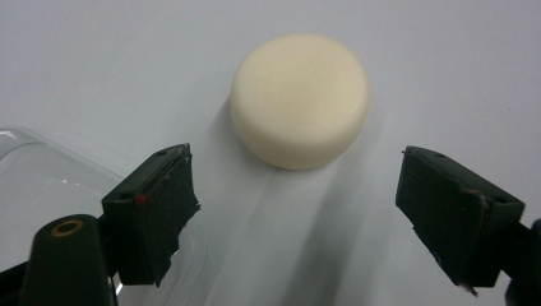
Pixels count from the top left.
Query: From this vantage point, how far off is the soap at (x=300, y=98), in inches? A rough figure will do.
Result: Close to 5 inches.
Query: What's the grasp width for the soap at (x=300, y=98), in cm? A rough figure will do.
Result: Maybe 6 centimeters.
